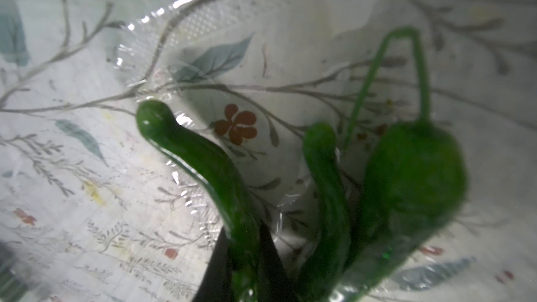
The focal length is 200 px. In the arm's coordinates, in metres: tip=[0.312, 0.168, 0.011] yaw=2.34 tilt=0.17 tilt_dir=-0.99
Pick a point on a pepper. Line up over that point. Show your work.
Pepper: at (311, 286)
Spot straight below the gripper: (248, 237)
Error right in the image ≈ 0.028 m
Error up in the image ≈ -0.007 m
Image right, in the arm's axes = (cos(yaw), sin(yaw)) = (cos(2.34), sin(2.34)) = (-0.696, 0.718)
Image up, in the arm's axes = (-sin(yaw), cos(yaw)) = (-0.718, -0.696)
Move = error right · image right + error up · image up = 0.028 · (-0.696, 0.718) + (-0.007) · (-0.718, -0.696) = (-0.014, 0.025) m
Target = tip + move = (0.312, 0.168) + (-0.014, 0.025) = (0.298, 0.193) m
Length of the move = √((-0.014)² + 0.025²) = 0.029 m
Lined up to begin with (within 0.02 m)? 0.029 ≥ 0.02, so no
